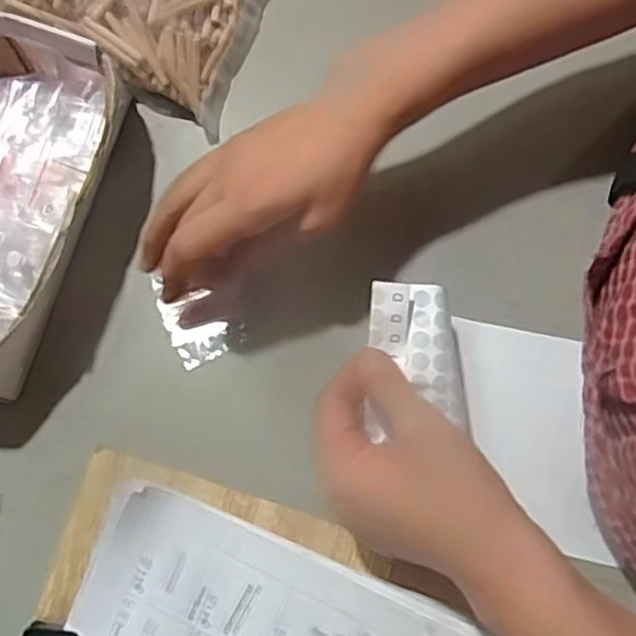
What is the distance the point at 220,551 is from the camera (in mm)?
405

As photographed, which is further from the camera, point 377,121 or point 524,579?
point 377,121

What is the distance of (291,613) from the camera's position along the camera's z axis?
1.315 ft

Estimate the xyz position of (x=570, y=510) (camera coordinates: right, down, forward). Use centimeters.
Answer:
(14.7, 11.0, 41.8)

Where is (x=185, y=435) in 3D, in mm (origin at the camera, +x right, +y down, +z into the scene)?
(-84, 71, 429)

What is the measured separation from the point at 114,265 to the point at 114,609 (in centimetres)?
20.5

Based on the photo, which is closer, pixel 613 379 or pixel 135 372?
pixel 613 379

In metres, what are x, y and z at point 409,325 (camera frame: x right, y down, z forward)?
(0.051, 0.003, 0.388)

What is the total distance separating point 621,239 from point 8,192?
15.03 inches

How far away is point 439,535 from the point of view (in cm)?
33.1

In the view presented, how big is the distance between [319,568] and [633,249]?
246 millimetres

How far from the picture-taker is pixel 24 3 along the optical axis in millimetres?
432

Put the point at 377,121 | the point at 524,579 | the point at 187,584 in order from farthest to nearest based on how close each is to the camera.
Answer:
the point at 187,584, the point at 377,121, the point at 524,579

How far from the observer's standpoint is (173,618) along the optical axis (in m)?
0.399

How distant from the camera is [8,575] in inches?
16.39

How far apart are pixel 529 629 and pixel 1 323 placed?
351 millimetres

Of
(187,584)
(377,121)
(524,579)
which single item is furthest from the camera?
(187,584)

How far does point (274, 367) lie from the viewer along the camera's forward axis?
0.441 meters

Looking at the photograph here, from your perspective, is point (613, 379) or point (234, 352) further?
point (234, 352)

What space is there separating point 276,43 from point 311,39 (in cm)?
2.7

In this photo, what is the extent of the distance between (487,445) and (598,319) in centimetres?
10.6

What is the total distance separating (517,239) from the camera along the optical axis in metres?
0.446

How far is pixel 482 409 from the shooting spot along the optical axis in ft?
1.415
